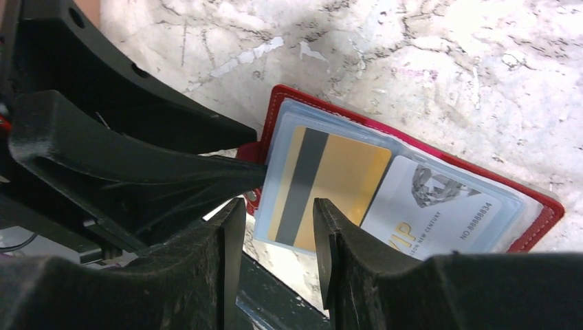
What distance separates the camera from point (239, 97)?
20.6 cm

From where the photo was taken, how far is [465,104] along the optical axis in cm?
14.3

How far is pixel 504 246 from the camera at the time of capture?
15.0 cm

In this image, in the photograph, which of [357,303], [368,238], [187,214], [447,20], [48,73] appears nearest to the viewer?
[357,303]

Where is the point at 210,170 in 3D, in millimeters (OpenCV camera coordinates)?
(-41, 2, 147)

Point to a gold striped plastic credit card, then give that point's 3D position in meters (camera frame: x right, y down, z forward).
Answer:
(337, 182), at (0.026, 0.009, 0.178)

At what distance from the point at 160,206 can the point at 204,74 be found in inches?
4.25

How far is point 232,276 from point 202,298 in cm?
4.0

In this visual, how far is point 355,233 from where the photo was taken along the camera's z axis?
0.097m

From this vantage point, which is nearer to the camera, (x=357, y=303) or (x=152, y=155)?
(x=357, y=303)

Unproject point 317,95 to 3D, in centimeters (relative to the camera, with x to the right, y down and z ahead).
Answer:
(1.4, -4.3, 17.8)

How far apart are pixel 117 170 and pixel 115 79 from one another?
51mm

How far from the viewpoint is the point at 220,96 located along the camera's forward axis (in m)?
0.213

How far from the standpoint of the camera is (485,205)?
5.64 inches

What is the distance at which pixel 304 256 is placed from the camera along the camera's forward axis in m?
0.229

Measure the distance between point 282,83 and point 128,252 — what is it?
0.425 ft

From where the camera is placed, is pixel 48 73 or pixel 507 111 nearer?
pixel 48 73

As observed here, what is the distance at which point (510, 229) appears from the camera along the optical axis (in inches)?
5.68
